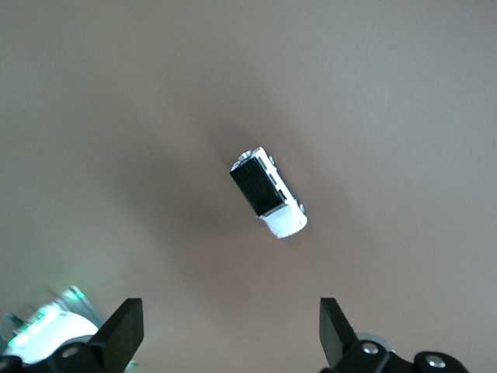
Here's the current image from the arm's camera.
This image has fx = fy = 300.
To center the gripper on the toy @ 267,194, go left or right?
right
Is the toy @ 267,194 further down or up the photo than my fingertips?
up
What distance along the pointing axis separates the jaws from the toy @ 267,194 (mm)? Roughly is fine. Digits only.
225
